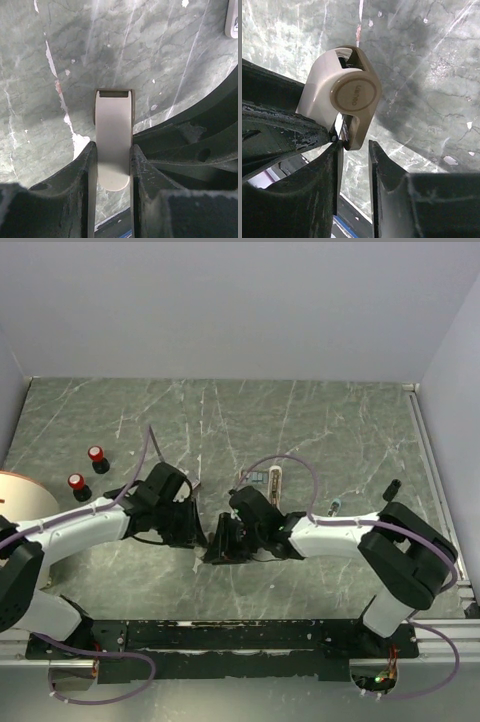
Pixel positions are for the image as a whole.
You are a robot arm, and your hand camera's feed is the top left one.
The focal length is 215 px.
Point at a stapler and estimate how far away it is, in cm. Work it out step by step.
Pixel: (113, 134)
Edge pixels: (112, 190), (115, 89)
Apparent size = √((115 − 112)² + (190 − 89)²) = 101 px
Real size ≈ 6.6 cm
Distance from the camera = focal length × real size ÷ apparent size = 215 × 6.6 ÷ 101 = 14.0 cm
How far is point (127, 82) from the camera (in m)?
0.182
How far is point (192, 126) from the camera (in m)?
0.155
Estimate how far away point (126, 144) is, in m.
0.132
